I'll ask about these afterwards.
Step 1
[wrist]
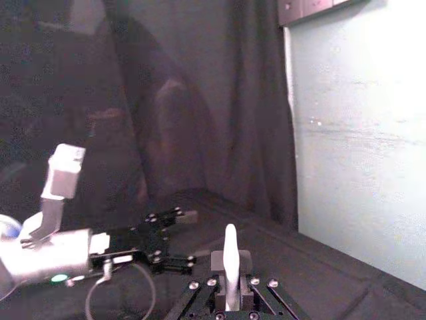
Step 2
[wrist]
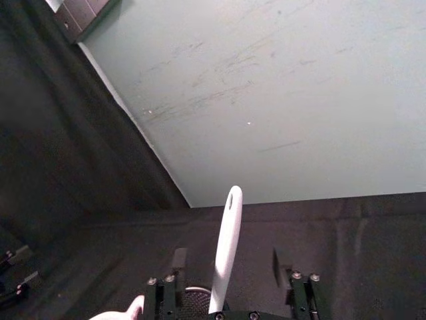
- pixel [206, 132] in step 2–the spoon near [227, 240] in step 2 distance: 68.2 cm
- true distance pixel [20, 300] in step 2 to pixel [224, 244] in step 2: 38.2 cm
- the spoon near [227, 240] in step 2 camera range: 15.3 cm
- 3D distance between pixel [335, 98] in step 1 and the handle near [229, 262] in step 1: 72.1 cm
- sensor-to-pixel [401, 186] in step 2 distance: 63.2 cm
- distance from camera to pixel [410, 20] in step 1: 55.7 cm
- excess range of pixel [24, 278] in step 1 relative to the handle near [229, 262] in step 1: 16.7 cm
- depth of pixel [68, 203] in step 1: 75.8 cm
